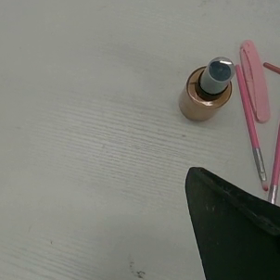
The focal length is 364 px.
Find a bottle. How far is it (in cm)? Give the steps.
Location: (208, 89)
Endpoints: (193, 72), (223, 105)
Size in the image = √((223 − 193)² + (105 − 72)²) = 45 px
Physical size ≈ 3.5 cm
Depth = focal length × physical size / size in the image = 364 × 3.5 / 45 = 28.3 cm
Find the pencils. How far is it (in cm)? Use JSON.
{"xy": [277, 149], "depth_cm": 32.1}
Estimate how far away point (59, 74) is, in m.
0.36
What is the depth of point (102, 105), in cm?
34.7
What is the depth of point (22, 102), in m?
0.36
